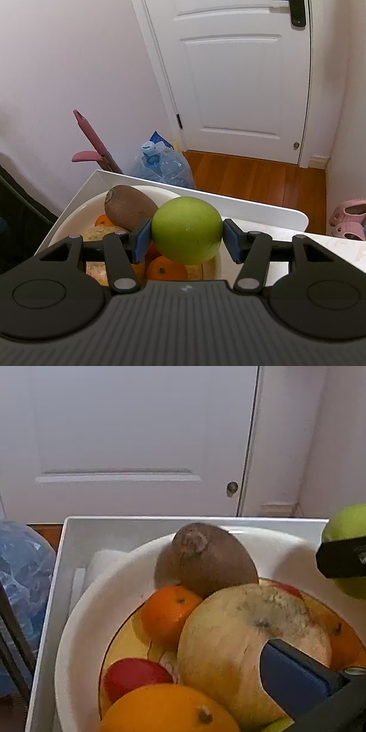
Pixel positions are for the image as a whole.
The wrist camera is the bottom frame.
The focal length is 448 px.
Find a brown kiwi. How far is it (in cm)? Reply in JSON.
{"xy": [205, 559], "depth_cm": 23.1}
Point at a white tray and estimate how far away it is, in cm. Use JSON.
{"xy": [66, 580], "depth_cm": 26.5}
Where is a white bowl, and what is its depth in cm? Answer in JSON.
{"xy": [70, 627], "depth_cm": 23.0}
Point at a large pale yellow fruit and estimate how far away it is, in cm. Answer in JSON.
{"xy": [238, 638], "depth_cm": 18.5}
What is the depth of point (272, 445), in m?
1.204
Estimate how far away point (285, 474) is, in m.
1.275
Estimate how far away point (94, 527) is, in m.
0.288
